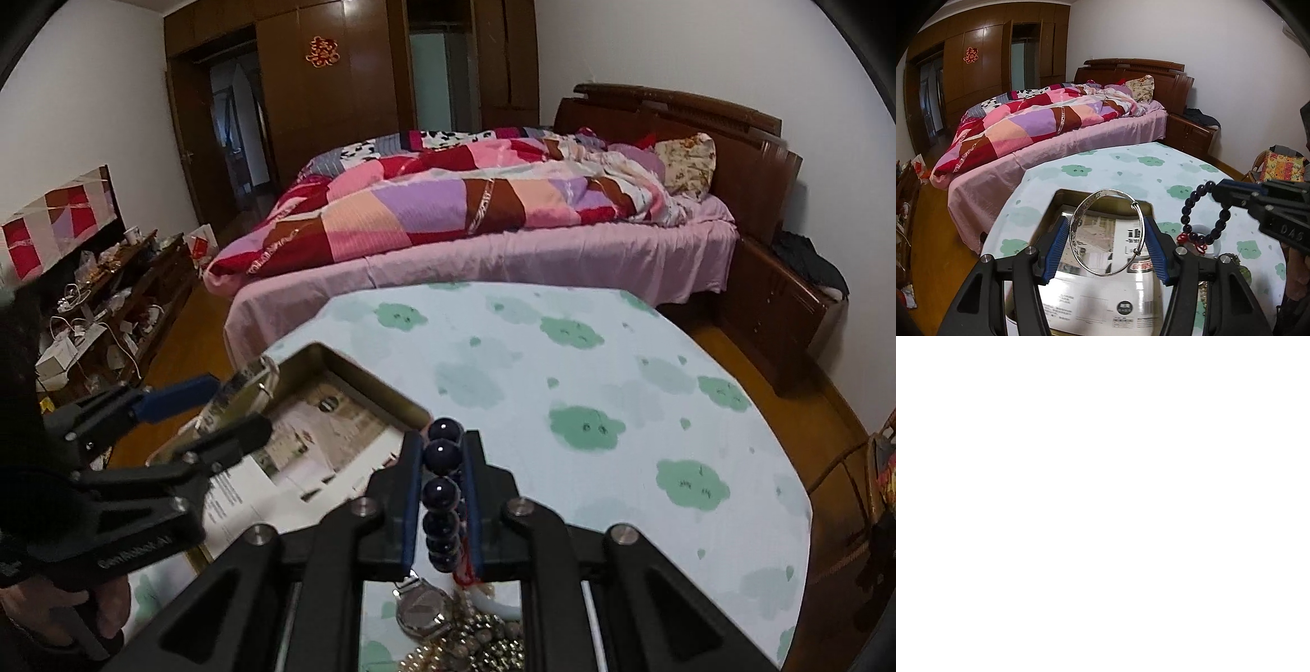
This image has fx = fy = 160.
Q1. What's the distance to the surface at [995, 238] from the camera position (centimeters)? A rough figure will do. Just the number.
A1. 20

Q2. Now determine: the surface at [983, 229] or the surface at [1221, 140], which is farther from the camera?
A2. surface at [1221, 140]

Q3. Is it the case that the surface at [1124, 251] lies farther from the camera than the surface at [1134, 196]?
A3. nope

